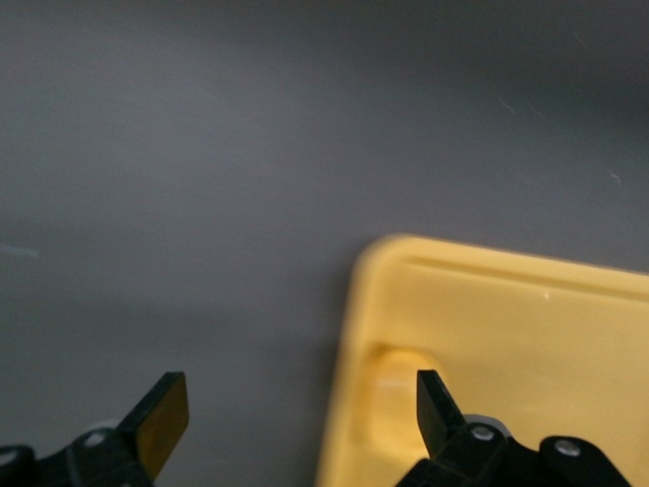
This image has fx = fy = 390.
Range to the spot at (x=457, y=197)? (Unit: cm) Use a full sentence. The distance from the camera to the spot at (x=457, y=197) is 32 centimeters.
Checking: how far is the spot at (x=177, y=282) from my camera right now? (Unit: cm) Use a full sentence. From the viewpoint of this photo, the spot at (x=177, y=282) is 32 centimeters away.
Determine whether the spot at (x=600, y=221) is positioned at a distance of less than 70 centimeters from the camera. yes
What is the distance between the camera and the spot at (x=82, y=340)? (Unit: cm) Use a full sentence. The spot at (x=82, y=340) appears at a camera distance of 33 centimeters.
